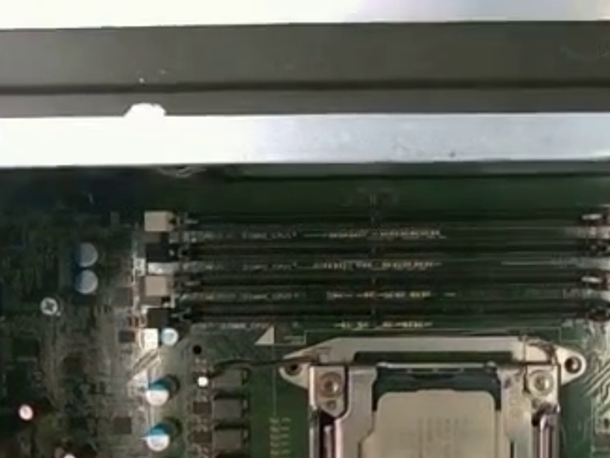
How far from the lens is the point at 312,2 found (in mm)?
279

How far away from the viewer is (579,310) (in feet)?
0.81

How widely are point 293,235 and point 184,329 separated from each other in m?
0.05

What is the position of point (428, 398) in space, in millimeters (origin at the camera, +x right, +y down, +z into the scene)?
(41, 57, 244)

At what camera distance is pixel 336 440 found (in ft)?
0.81

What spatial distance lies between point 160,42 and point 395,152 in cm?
3.5

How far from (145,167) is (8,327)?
17.6 centimetres

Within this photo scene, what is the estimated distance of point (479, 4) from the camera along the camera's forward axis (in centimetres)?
27.5

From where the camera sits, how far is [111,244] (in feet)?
0.84

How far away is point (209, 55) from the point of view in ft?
0.33

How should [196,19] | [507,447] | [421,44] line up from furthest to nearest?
[196,19] > [507,447] > [421,44]

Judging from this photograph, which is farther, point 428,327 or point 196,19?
point 196,19

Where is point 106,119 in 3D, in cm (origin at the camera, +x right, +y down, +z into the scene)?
(-2.7, -1.5, 10.4)

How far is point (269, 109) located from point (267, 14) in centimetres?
18.8

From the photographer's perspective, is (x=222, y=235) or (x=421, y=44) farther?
(x=222, y=235)

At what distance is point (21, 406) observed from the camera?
25.7 cm

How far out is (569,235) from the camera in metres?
0.25

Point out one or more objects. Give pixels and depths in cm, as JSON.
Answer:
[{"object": "cpu", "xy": [434, 451], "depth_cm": 24.3}]
